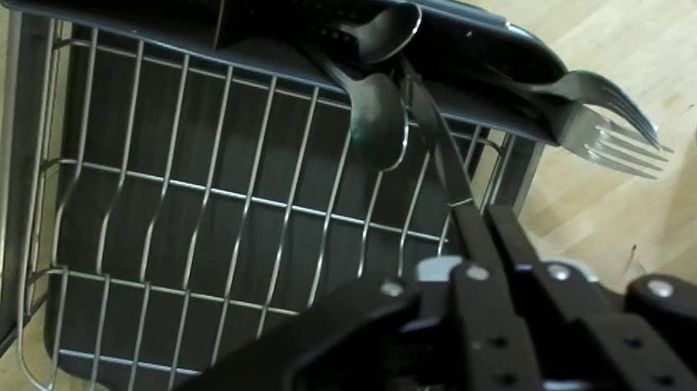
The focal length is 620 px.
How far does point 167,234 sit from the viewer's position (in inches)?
18.48

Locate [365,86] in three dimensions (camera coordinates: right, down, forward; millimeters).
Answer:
(8, -52, 293)

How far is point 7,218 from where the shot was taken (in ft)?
1.274

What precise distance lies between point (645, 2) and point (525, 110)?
0.630ft

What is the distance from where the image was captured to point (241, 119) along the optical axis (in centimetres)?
44.2

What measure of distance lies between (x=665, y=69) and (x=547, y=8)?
11.3cm

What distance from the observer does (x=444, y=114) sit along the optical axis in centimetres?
34.0

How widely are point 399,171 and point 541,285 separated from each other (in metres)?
0.339

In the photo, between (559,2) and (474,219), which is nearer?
(474,219)

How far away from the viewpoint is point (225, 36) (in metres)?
0.332

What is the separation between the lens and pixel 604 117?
1.064 feet

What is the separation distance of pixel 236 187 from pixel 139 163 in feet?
0.233

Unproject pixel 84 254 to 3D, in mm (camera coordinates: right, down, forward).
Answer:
(-199, 44, 473)

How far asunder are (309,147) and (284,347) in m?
0.354

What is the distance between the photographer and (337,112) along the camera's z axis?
44.2 centimetres

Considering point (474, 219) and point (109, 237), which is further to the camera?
point (109, 237)

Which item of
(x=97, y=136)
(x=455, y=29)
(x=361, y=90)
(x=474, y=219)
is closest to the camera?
(x=474, y=219)

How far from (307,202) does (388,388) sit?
0.346 metres

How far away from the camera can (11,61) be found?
1.151ft

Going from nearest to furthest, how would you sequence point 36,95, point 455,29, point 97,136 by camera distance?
point 455,29 → point 36,95 → point 97,136

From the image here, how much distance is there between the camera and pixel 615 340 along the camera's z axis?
96mm

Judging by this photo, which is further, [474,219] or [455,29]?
[455,29]

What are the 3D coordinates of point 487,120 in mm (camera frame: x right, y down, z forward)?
(78, -42, 342)
